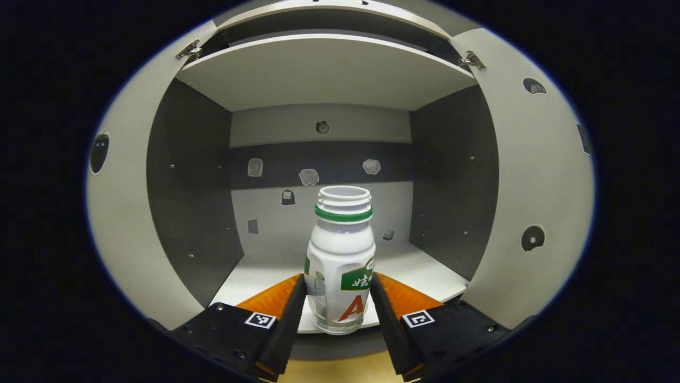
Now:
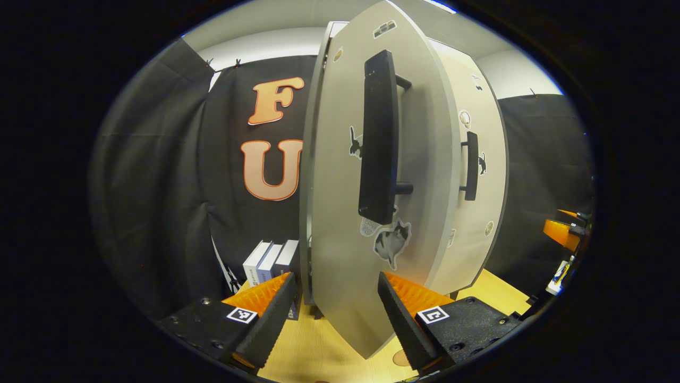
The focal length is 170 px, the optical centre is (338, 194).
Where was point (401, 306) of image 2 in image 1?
on the gripper
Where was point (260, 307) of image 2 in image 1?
on the gripper
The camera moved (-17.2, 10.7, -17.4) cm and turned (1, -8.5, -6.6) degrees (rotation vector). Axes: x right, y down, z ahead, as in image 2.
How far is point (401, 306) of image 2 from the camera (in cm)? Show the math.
In image 1: it moves with the camera, so can't triangulate
Estimated depth ≈ 7.7 cm
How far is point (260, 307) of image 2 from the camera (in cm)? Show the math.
In image 1: it moves with the camera, so can't triangulate
Estimated depth ≈ 7.5 cm
